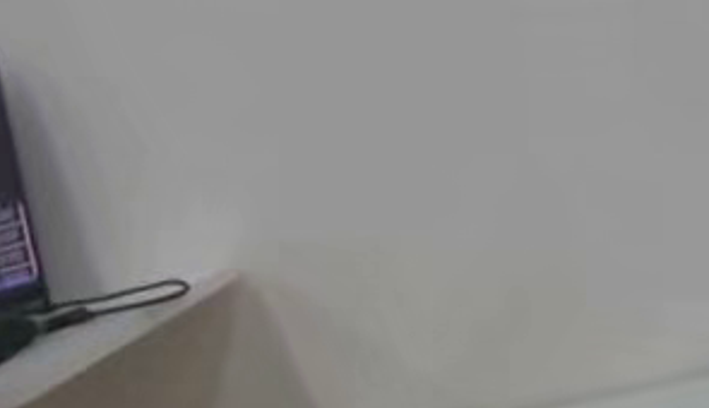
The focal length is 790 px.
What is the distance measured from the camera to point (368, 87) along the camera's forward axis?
29.50 inches

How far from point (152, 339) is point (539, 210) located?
418mm

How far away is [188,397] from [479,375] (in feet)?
1.008

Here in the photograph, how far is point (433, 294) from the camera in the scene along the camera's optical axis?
75.0cm

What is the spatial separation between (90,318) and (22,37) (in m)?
0.334

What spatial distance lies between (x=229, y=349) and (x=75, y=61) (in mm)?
320

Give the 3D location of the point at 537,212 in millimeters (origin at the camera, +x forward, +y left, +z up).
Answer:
(719, -169, -8)

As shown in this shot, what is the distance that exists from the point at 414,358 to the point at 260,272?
0.175 metres

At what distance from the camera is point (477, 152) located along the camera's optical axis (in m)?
0.729

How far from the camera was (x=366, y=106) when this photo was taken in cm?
75.2

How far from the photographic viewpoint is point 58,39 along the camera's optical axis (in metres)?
0.826

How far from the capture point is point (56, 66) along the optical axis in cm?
83.0

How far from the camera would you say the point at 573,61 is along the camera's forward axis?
69.9 cm

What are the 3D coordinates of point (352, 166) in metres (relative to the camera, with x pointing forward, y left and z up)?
(0.761, 0.000, 0.034)

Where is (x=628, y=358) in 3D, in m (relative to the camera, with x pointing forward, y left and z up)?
(0.707, -0.256, -0.144)

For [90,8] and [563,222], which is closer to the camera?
[563,222]

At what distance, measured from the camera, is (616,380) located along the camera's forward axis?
0.709 metres

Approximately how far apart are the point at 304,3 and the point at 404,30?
9.8 centimetres

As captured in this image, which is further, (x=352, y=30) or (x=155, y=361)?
(x=155, y=361)

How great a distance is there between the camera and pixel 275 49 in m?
0.770

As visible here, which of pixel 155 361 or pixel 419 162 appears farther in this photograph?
pixel 155 361
